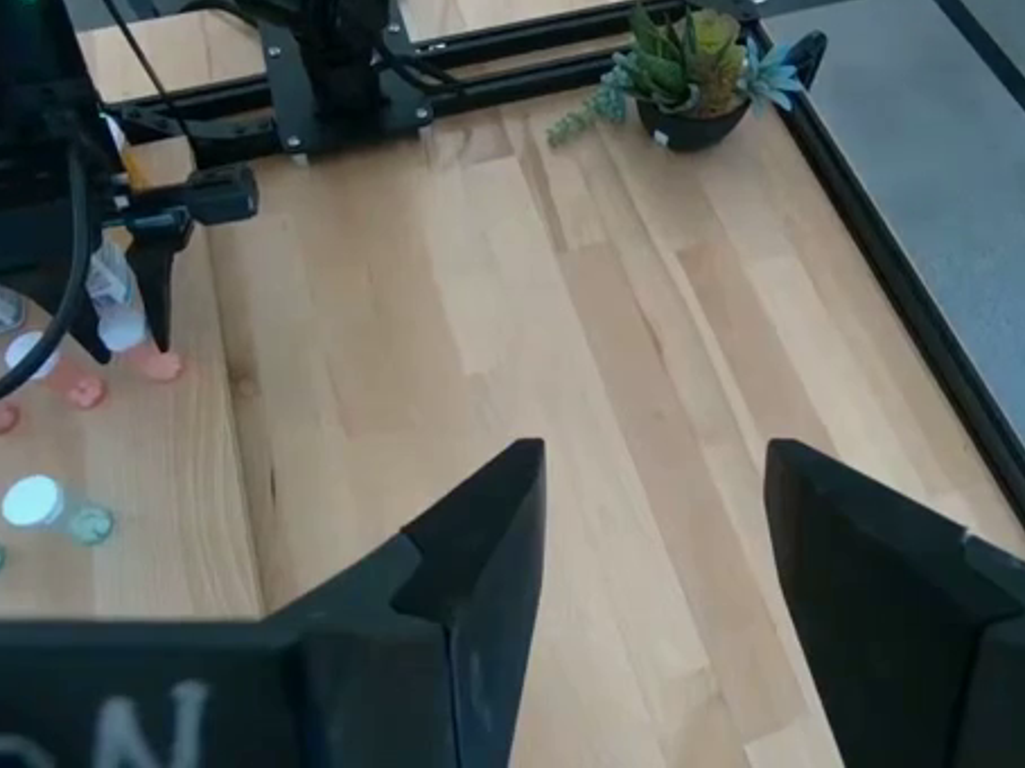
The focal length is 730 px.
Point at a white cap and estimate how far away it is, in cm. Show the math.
Location: (32, 500)
Edges: (3, 506), (61, 496)
Size in pixels = √((61 - 3)² + (506 - 496)²) = 59 px
Physical size ≈ 2.9 cm
Distance from the camera = focal length · physical size / size in pixels = 730 · 2.9 / 59 = 35.9 cm
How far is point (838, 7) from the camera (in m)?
2.017
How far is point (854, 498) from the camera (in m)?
0.084
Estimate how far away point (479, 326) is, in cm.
55.1
